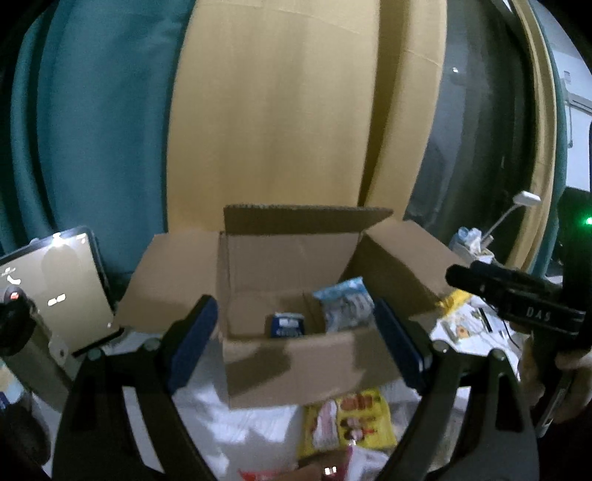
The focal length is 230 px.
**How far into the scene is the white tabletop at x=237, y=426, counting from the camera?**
19.1 centimetres from the camera.

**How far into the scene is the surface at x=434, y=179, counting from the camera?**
64.1 centimetres from the camera.

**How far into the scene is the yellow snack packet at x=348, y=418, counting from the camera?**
18.2 centimetres from the camera.

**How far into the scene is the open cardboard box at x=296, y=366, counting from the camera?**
18.7 centimetres from the camera.

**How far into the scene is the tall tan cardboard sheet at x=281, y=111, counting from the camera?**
28.0 centimetres from the camera.

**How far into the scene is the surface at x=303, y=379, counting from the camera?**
19.6 centimetres from the camera.

